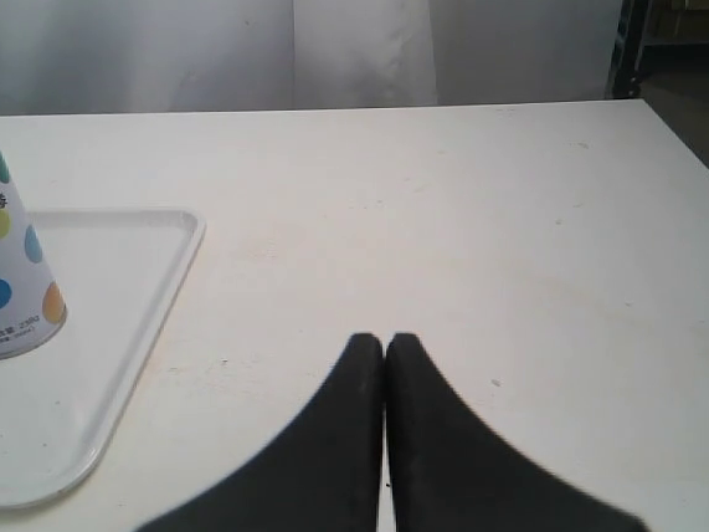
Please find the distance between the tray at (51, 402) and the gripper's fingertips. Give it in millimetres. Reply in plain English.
Distance is 293 mm.
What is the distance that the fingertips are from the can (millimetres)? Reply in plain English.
Close to 318 mm.
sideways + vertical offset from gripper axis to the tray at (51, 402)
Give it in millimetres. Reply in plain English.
The gripper should go 179 mm to the left and 129 mm down.
